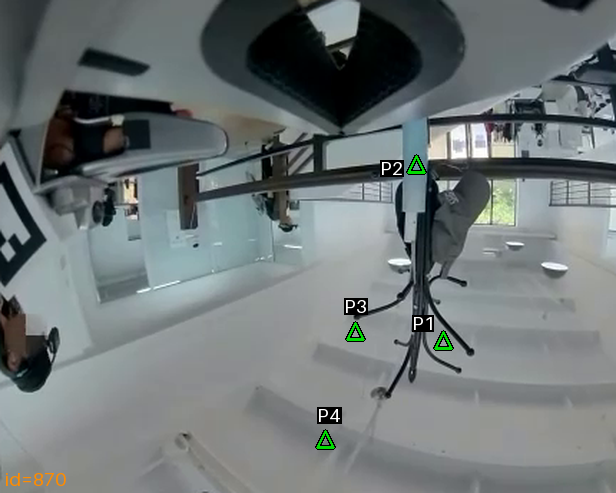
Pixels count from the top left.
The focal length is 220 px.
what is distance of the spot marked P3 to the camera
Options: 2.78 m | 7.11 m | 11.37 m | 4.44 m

4.44 m

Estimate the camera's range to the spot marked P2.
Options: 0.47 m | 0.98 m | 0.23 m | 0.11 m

0.47 m

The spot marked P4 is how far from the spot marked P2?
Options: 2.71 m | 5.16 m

2.71 m

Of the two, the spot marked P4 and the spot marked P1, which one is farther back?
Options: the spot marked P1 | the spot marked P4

the spot marked P1

